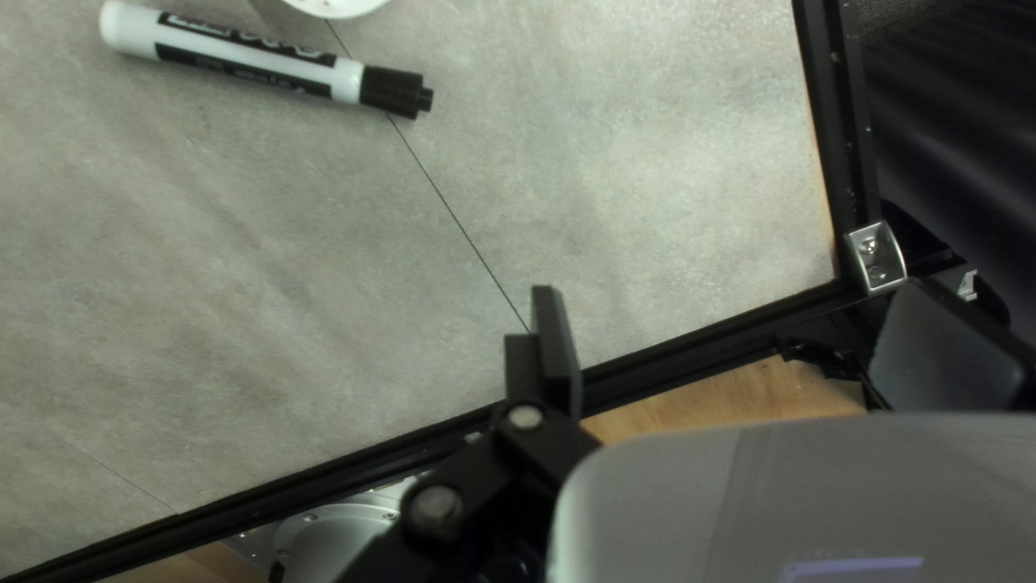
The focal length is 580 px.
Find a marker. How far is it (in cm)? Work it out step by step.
Location: (149, 33)
Edges: (260, 82), (270, 40)
Span in pixels = sqrt((270 - 260)^2 + (82 - 40)^2) = 43 px
Actual span ≈ 1.5 cm
Depth = focal length * actual span / span in pixels = 580 * 1.5 / 43 = 20.2 cm
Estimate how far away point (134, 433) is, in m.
0.366
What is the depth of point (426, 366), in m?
0.335
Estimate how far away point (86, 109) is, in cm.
24.2
